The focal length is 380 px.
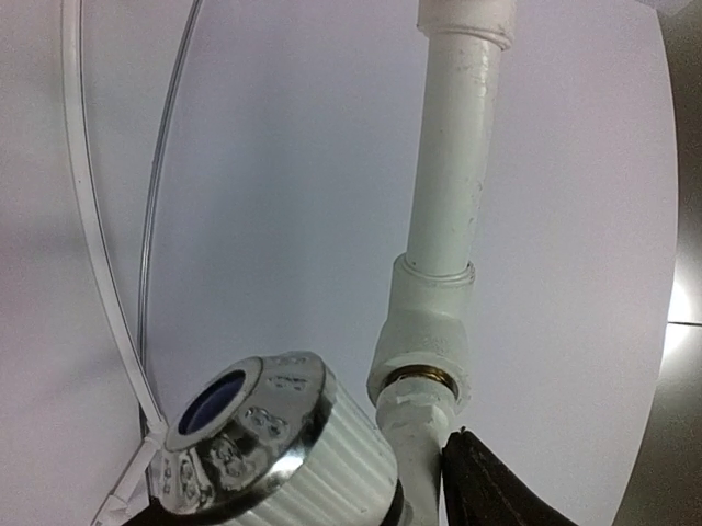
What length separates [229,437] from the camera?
0.061 metres

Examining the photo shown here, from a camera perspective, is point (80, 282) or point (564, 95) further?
point (564, 95)

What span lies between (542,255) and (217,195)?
0.526 m

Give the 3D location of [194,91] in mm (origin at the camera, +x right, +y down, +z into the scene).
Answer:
(-260, -302, 582)

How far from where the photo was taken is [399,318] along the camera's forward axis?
142 mm

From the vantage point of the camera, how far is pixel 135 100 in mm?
464

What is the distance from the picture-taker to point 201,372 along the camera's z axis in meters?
0.588

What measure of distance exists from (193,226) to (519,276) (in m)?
0.526

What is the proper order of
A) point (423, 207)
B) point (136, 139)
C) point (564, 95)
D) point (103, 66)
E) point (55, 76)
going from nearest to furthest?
1. point (423, 207)
2. point (55, 76)
3. point (103, 66)
4. point (136, 139)
5. point (564, 95)

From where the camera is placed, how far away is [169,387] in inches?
23.34

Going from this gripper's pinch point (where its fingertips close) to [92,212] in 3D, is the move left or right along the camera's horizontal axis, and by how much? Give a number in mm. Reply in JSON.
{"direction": "left", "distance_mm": 318}

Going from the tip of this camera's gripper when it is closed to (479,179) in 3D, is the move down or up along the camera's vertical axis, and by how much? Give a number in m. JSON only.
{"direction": "up", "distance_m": 0.081}

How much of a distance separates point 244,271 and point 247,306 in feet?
0.182

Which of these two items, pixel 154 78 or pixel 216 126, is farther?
pixel 216 126

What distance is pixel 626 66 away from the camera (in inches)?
20.12

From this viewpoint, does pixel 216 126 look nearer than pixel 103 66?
No

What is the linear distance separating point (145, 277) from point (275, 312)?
23.0cm

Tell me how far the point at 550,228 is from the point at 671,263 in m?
0.279

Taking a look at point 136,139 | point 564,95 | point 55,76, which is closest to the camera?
point 55,76

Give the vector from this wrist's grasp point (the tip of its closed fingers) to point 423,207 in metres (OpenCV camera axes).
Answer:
(0.027, -0.071, 0.038)

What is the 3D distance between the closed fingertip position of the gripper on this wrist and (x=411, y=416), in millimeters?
25

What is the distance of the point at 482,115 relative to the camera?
0.112 m

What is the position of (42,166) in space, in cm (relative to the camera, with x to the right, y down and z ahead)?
(-32.8, -10.7, 31.3)

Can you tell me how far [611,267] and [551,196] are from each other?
16.5 cm

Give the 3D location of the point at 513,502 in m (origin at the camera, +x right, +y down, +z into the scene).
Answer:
(0.034, 0.048, 0.060)

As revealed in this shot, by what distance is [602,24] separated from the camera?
0.514 meters

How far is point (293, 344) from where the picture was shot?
57.4 cm
